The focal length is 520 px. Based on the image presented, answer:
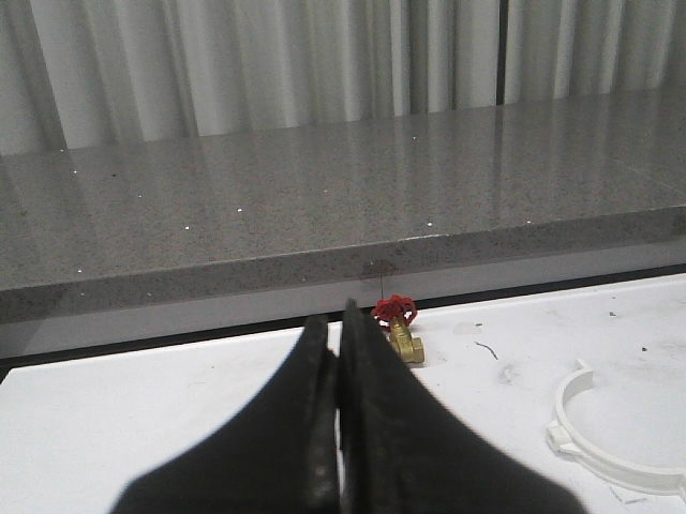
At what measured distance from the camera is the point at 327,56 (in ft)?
3.651

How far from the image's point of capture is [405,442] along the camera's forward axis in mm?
68

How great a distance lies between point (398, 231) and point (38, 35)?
0.865 meters

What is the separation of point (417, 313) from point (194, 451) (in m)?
0.572

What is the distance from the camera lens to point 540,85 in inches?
48.04

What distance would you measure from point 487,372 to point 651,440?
144mm

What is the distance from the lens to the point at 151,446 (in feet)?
1.526

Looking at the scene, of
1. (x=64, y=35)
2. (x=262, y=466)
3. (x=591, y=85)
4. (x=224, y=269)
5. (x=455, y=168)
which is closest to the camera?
(x=262, y=466)

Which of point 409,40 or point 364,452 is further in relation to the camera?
point 409,40

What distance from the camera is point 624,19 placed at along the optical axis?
46.65 inches

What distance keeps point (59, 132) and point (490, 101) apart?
37.04 inches

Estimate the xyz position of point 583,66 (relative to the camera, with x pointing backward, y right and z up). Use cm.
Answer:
(-121.7, 55.0, 38.2)

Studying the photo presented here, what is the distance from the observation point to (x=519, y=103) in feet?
3.968

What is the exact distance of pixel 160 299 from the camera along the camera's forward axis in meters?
0.582

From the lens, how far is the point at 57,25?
3.300 feet

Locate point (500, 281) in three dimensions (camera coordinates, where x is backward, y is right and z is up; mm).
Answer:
(-632, 187, -57)

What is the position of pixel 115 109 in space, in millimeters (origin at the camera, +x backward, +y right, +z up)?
(-1109, -479, 259)

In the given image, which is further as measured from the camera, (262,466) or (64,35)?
(64,35)

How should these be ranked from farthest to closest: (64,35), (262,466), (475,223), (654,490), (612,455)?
(64,35), (475,223), (612,455), (654,490), (262,466)

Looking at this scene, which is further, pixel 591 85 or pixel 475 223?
pixel 591 85

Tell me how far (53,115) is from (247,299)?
77.9 centimetres

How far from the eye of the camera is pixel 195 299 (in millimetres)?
588

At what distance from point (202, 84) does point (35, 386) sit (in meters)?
0.698
